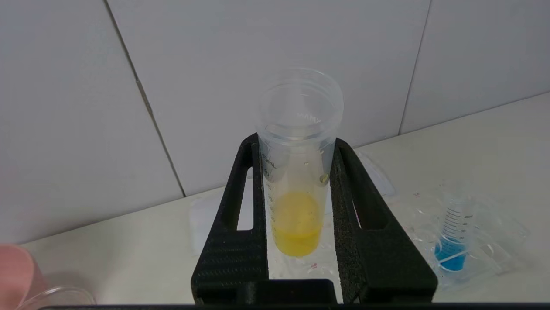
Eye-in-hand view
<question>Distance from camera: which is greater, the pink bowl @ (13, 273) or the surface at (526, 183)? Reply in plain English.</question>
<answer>The farther one is the surface at (526, 183).</answer>
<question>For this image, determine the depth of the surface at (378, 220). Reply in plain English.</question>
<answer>Roughly 0.08 m.</answer>
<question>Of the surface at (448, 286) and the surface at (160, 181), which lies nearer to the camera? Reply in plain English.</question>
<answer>That's the surface at (448, 286).</answer>
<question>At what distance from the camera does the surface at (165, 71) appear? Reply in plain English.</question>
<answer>I'd say 0.33 m.</answer>
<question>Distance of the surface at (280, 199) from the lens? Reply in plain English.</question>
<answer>0.13 m.</answer>
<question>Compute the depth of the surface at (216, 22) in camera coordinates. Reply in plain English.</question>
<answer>It's 0.32 m away.</answer>
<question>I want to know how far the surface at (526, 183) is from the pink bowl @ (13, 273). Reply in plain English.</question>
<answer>Approximately 0.69 m.</answer>
